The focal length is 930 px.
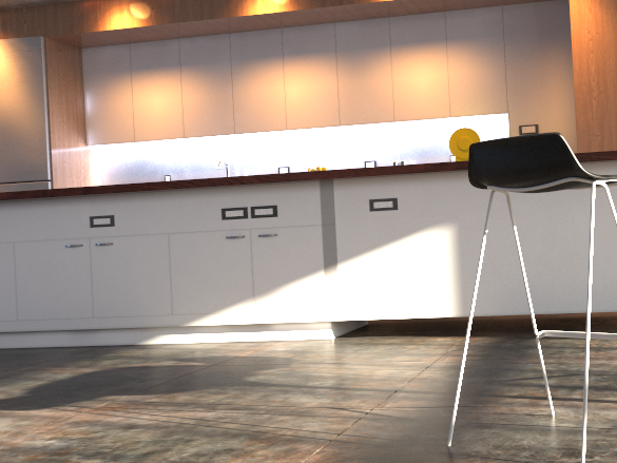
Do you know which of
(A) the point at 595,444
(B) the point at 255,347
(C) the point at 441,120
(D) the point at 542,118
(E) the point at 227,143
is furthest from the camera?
(E) the point at 227,143

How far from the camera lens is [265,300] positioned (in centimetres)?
548

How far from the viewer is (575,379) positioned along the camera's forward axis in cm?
346

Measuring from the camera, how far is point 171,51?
8.60 meters

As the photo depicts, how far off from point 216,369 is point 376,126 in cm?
424

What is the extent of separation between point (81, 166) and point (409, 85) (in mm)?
3102

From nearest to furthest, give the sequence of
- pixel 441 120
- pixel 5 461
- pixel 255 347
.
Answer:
pixel 5 461 → pixel 255 347 → pixel 441 120

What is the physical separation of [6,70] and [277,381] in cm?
549

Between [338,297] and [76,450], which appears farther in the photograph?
[338,297]

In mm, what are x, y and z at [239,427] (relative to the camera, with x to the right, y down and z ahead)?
(-214, 623, 3019)

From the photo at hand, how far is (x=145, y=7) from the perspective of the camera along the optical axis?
26.5ft

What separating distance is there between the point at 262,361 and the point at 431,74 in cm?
396

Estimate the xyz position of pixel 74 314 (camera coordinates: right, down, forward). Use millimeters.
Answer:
(-1405, 504, 5879)

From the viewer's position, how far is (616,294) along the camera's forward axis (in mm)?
4836

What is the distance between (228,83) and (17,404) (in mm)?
5033

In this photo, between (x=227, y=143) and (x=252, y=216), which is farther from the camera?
(x=227, y=143)

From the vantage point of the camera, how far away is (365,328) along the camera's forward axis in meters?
5.88

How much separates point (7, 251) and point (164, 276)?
41.5 inches

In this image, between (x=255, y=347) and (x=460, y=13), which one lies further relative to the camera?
(x=460, y=13)

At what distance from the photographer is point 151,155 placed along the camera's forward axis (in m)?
8.94

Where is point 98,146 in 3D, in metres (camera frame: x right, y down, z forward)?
(-1.92, -0.79, 8.93)

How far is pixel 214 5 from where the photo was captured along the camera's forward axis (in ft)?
25.8

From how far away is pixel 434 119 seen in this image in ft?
25.9
